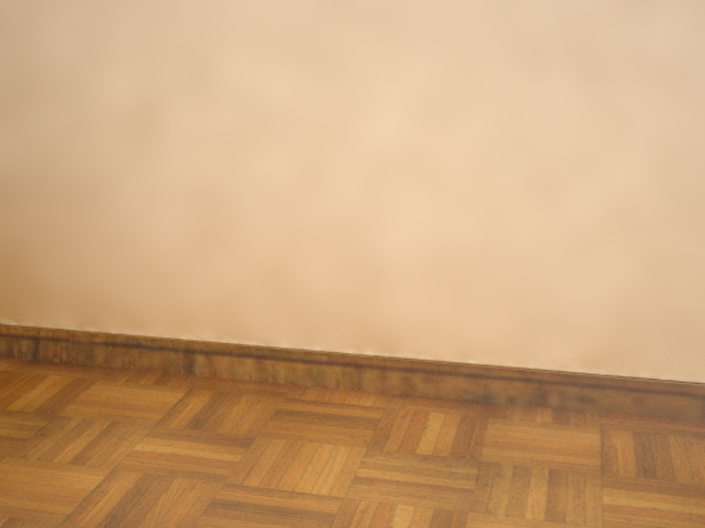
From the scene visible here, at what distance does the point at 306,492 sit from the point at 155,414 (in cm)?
57

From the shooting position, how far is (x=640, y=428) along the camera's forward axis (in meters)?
2.83

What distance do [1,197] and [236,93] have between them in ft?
2.48

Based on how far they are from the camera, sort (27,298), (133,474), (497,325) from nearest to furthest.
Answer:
(133,474)
(497,325)
(27,298)

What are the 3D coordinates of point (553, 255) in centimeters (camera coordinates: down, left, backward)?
(-3, -49, -286)

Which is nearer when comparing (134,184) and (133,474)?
(133,474)

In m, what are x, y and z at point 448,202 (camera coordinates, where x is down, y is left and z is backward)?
(-0.16, -0.24, -2.88)

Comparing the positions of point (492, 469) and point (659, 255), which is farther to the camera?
point (659, 255)

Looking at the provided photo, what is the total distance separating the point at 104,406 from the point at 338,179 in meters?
0.83

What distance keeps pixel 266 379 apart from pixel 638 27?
1.31 meters

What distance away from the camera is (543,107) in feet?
9.10

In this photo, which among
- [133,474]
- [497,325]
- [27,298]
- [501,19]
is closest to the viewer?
[133,474]

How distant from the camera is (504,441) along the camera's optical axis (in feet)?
8.98

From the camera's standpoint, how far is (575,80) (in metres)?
2.74

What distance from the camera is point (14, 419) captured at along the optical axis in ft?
9.16

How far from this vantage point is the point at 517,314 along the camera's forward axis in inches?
115

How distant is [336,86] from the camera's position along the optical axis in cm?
286

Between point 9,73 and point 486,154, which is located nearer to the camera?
point 486,154

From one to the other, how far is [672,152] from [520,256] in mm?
438

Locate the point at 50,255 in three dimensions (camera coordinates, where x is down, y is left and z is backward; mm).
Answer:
(-24, 842, -3128)

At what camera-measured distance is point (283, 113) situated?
2903 mm

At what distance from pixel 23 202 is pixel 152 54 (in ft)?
1.88

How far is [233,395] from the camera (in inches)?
118
